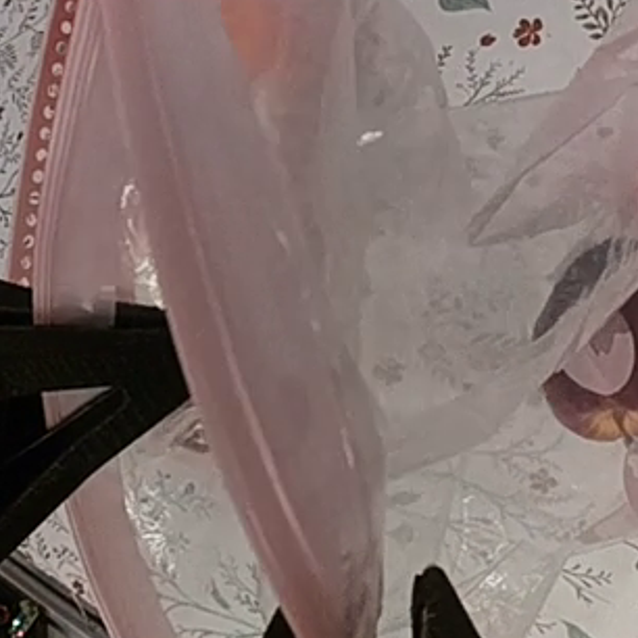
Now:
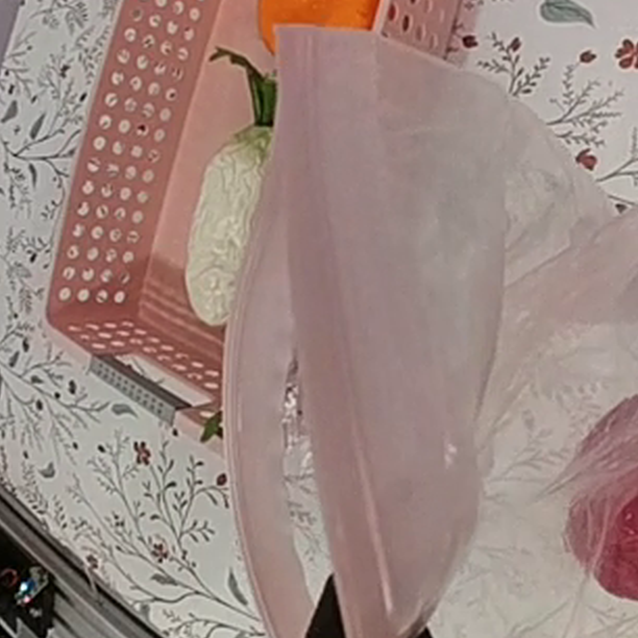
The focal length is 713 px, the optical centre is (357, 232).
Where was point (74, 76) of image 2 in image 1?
[9, 116]
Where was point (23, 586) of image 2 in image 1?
[16, 621]
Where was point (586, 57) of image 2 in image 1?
[486, 40]
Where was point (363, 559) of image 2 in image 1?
moved
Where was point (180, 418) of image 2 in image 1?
hidden
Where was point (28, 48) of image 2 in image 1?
out of view
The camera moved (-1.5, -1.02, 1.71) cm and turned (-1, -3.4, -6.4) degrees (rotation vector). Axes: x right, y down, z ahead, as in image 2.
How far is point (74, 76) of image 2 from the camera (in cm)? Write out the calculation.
Same point in image 1: (9, 116)
Lens distortion: too large to triangulate
Estimated depth ≈ 58.9 cm
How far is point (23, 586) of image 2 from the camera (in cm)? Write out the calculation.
Same point in image 1: (16, 621)
Lens distortion: too large to triangulate
Estimated depth ≈ 55.2 cm
